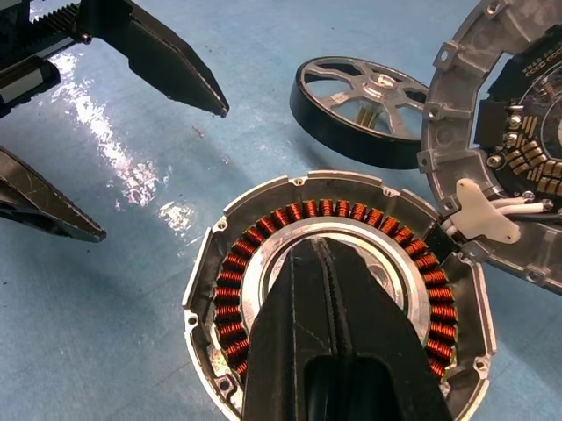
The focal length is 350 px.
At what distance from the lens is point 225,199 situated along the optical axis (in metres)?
0.17

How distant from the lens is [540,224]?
0.330ft

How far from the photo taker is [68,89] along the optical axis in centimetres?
23.3

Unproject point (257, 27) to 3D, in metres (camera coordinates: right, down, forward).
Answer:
(-0.016, -0.143, 0.270)

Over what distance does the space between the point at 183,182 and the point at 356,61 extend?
0.395 ft

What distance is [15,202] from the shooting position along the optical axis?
0.10m

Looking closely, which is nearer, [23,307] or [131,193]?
[23,307]

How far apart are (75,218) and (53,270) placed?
0.06 metres

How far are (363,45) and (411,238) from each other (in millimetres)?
179

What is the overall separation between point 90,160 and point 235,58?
0.402ft

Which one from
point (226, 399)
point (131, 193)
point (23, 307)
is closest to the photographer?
point (226, 399)

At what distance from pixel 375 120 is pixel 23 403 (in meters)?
0.18

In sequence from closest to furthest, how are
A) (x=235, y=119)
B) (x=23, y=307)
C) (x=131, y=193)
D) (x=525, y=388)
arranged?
(x=525, y=388)
(x=23, y=307)
(x=131, y=193)
(x=235, y=119)

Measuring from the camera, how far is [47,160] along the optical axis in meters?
0.19

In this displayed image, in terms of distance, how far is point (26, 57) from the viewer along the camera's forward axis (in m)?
0.13

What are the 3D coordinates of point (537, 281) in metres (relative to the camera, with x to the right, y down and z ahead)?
(0.077, 0.022, 0.102)

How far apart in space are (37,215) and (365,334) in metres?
0.11

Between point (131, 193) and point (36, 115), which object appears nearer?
point (131, 193)

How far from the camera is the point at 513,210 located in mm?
104

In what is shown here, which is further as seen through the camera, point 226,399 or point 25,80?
point 25,80

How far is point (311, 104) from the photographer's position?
0.15 m

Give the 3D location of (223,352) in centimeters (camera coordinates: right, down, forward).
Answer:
(-1.7, 4.3, 10.5)

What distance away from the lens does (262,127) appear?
0.20m
